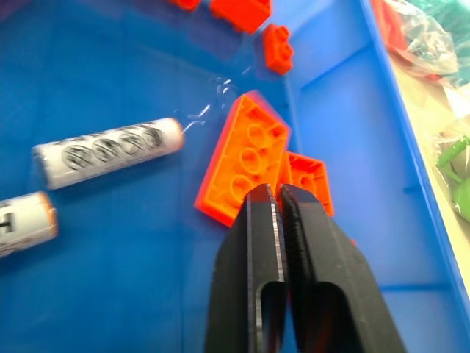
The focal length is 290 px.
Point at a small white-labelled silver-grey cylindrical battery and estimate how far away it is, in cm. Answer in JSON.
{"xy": [70, 161], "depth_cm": 10.1}
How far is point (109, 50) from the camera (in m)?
0.14
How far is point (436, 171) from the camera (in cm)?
29.9
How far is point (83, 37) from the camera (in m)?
0.13
